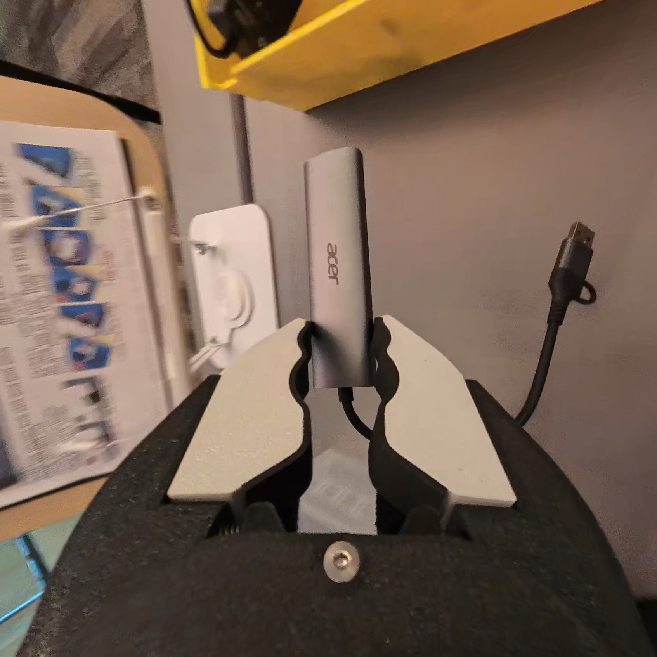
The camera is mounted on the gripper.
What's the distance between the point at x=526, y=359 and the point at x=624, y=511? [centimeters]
13.2
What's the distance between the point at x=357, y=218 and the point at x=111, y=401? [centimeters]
27.6
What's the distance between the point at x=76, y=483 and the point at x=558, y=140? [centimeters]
46.7
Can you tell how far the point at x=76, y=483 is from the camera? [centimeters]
28.5
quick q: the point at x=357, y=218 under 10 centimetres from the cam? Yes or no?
No
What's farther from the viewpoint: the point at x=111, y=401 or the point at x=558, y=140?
point at x=111, y=401
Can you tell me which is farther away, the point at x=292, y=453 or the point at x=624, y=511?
point at x=624, y=511
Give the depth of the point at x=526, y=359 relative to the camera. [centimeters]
24.0
